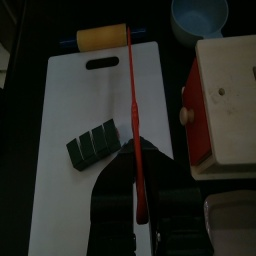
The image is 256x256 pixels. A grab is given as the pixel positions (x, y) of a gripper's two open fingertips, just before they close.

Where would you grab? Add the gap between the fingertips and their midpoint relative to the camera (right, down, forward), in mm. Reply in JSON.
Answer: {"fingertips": [[89, 130], [103, 166]], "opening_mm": 65, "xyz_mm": [-64, 28, 309]}

